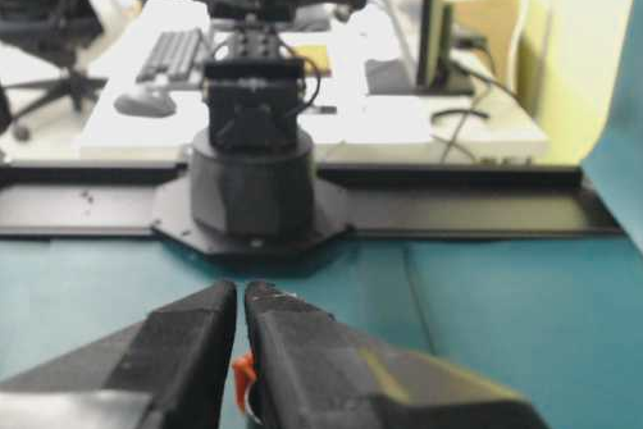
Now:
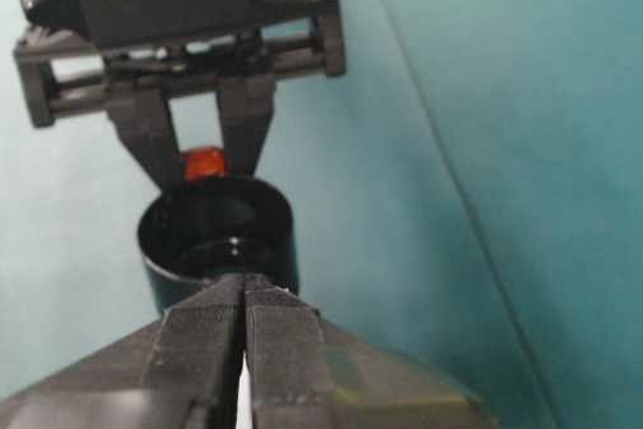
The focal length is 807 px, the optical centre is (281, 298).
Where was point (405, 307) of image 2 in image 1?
out of view
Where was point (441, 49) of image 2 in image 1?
[471, 363]
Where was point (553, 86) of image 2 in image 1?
[573, 412]
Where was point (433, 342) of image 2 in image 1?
out of view
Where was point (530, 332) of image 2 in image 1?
out of view
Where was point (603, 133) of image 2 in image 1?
out of view
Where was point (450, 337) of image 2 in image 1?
out of view
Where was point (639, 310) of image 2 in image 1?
out of view
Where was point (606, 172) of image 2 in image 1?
out of view
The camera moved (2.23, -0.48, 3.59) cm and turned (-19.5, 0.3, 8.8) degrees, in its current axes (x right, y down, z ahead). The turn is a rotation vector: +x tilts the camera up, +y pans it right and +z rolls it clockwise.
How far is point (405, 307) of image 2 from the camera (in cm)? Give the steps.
Match in image 1: out of view, so can't triangulate
Depth by eye: about 44.6 cm
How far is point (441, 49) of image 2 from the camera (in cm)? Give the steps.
Match in image 1: (471, 363)
Lens distortion: small
With the camera's turn undone = (471, 363) rotated by (19.5, -0.3, -8.8) degrees = (460, 53)
Parallax in x = 460 - 441 = 19 px
Pixels from centre = 460 - 281 = 179 px
Depth = (focal length * move right - pixels from centre * move ahead) / parallax = (807 * 2.23 - 179 * 3.59) / 19 = (1799.61 - 642.61) / 19 = 1157 / 19 = 60.9 cm
